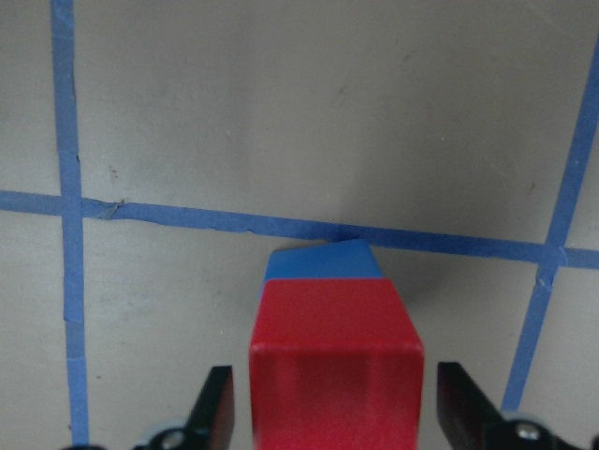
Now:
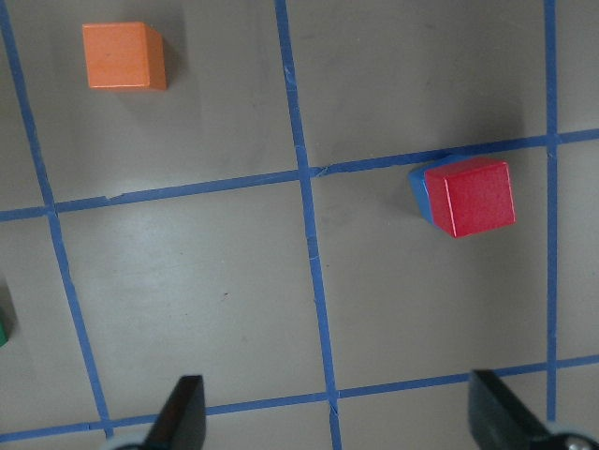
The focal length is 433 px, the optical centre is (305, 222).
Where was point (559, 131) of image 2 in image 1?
[569, 245]
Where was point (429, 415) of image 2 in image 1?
out of view
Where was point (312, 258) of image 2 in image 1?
[72, 357]
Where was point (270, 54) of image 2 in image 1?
out of view
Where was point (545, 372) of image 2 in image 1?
out of view
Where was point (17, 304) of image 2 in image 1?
out of view
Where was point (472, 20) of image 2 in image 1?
out of view
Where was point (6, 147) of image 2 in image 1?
out of view
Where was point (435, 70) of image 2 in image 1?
[361, 69]
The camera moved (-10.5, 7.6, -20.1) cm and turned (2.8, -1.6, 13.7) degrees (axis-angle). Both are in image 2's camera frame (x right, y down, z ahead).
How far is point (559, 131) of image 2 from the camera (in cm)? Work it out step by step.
Match in image 1: (569, 245)
Lens distortion: small
With the camera's turn undone = (569, 245) rotated by (-2.8, 1.6, -13.7) degrees = (586, 201)
Parallax in y = 201 - 131 = 70 px
Pixels from centre = 201 - 222 = -21 px
Depth = (focal length · move down - pixels from centre · move ahead) / parallax = (433 · 7.6 - (-21) · (-20.1)) / 70 = (3290.8 - 422.1) / 70 = 2868.7 / 70 = 41.0 cm
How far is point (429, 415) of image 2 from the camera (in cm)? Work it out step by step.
Match in image 1: out of view, so can't triangulate
Depth by eye ≈ 47.8 cm
